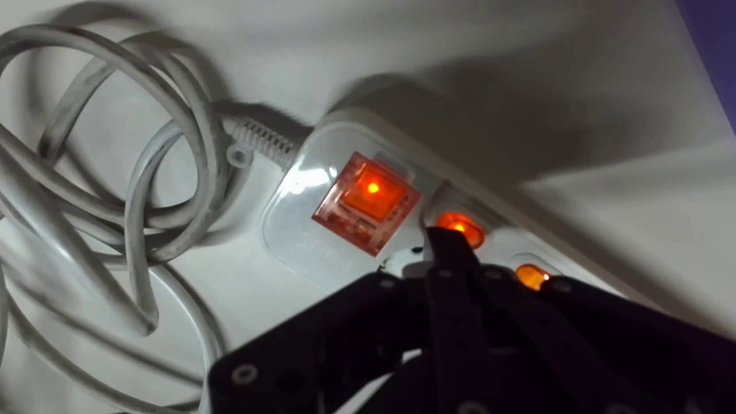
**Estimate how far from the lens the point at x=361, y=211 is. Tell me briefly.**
Maybe 17.2 cm.

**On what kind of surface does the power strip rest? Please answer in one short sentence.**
The power strip rests on a plain, pale surface.

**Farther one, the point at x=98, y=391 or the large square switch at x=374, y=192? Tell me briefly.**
That would be the point at x=98, y=391.

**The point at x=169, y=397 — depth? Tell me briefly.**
27.4 cm, roughly.

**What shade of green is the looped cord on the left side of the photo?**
The cord is white, not green.

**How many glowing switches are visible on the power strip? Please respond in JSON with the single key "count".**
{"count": 3}

